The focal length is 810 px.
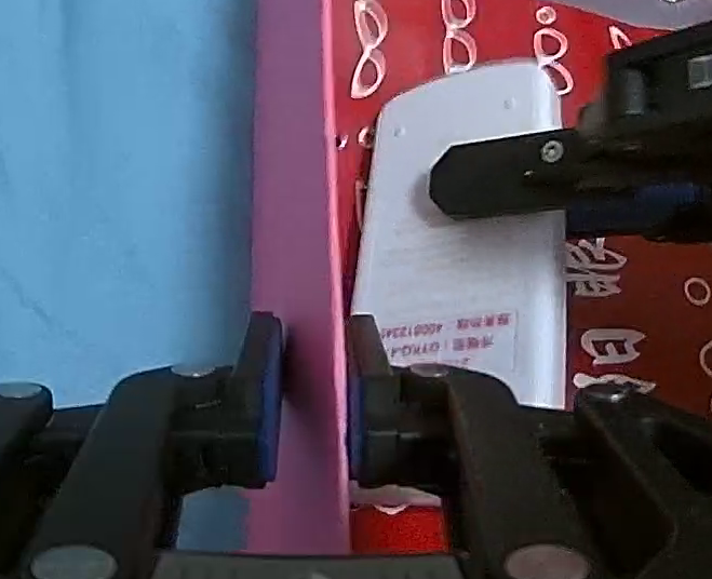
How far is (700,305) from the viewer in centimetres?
23.8

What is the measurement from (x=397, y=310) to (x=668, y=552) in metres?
0.139

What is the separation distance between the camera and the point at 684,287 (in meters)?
0.241

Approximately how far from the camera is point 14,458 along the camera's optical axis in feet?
0.260

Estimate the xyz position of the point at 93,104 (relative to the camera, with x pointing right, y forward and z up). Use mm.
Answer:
(-86, 251, 59)

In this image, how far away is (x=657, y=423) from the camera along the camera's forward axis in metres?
0.088

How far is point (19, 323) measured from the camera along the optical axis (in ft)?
0.706

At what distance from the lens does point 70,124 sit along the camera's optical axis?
24.7 cm

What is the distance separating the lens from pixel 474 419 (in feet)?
0.302

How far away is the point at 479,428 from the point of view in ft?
0.294

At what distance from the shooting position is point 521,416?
0.092 m

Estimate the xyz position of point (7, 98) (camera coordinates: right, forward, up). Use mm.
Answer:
(-115, 243, 60)

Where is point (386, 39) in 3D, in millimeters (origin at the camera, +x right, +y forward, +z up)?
(11, 263, 83)
